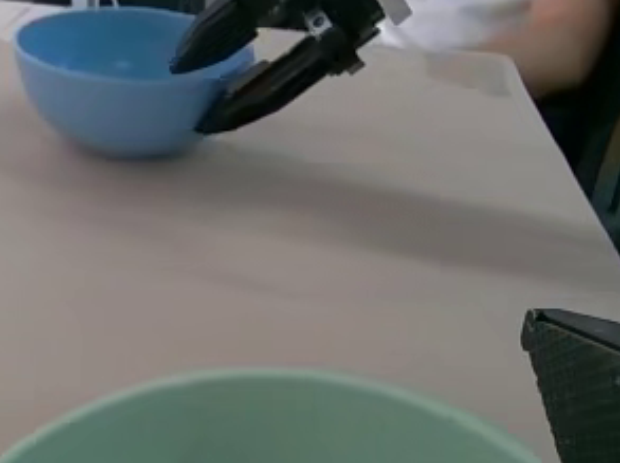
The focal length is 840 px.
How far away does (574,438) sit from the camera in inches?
3.84

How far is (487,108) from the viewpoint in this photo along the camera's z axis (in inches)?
23.79

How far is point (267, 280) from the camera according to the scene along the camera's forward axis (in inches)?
14.75

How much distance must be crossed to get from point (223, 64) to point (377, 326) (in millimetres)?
169

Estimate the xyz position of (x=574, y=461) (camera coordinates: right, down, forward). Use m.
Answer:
(0.029, 0.026, 0.098)

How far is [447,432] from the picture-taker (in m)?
0.204

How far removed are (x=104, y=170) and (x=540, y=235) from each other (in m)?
0.229

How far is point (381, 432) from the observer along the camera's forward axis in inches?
8.26

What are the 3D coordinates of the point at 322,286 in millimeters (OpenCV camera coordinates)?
(5, 25, 377)

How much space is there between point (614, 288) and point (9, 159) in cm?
31.1

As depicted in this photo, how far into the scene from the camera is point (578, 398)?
3.82 inches

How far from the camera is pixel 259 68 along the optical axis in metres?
0.429

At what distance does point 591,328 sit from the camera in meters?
0.098

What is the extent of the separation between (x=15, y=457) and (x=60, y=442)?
12mm

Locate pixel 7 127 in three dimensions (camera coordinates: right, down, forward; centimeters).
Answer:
(-17.7, -6.2, 47.4)

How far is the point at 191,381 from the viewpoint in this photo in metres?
0.205
